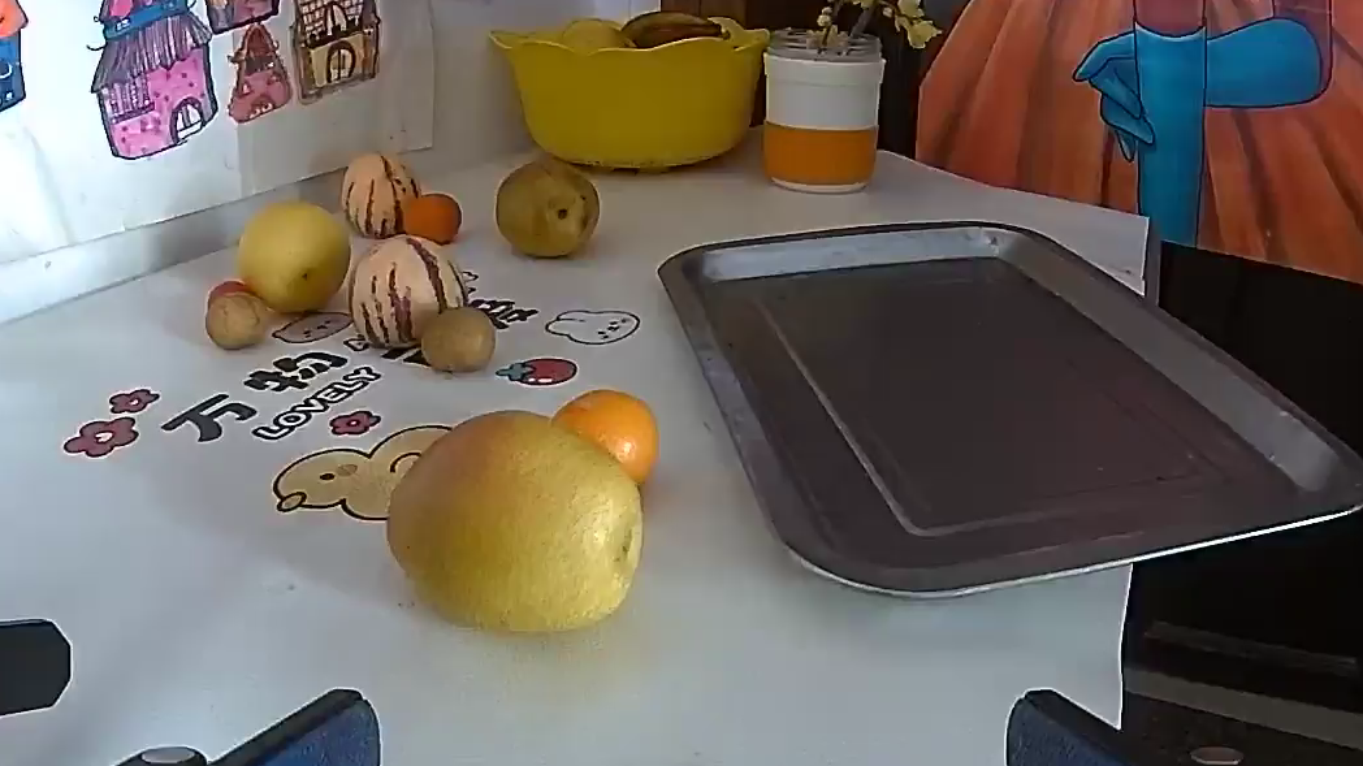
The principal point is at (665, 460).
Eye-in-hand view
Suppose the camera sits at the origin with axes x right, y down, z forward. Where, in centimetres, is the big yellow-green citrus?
(-3.9, 1.2, 21.6)
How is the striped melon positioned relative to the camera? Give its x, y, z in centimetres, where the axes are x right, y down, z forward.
(-11.8, -7.2, 38.5)
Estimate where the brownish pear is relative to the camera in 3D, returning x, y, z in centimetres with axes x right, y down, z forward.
(-7.4, -13.4, 48.7)
